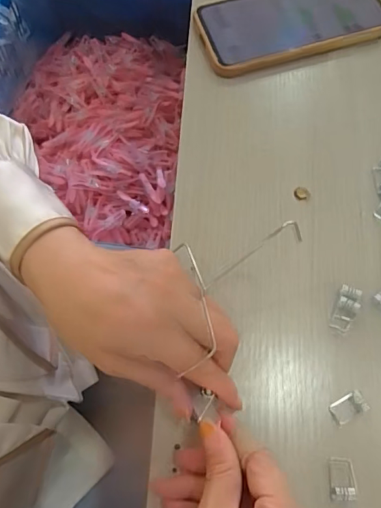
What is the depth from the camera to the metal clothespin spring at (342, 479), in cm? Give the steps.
Edges: (341, 457), (343, 501)
Actual size across the view: about 2.6 cm
Apparent size = sqrt((343 - 341)^2 + (501 - 457)^2) = 44 px
Focal length: about 470 px
Distance from the camera = focal length * actual size / apparent size = 470 * 2.6 / 44 = 27.8 cm
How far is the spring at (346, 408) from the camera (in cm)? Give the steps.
Edges: (332, 417), (363, 398)
Actual size across the view: about 2.3 cm
Apparent size = sqrt((363 - 332)^2 + (417 - 398)^2) = 36 px
Distance from the camera = focal length * actual size / apparent size = 470 * 2.3 / 36 = 30.0 cm
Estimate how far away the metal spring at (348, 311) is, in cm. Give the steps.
Edges: (354, 287), (338, 331)
Actual size across the view: about 3.1 cm
Apparent size = sqrt((354 - 338)^2 + (331 - 287)^2) = 47 px
Distance from the camera = focal length * actual size / apparent size = 470 * 3.1 / 47 = 31.0 cm
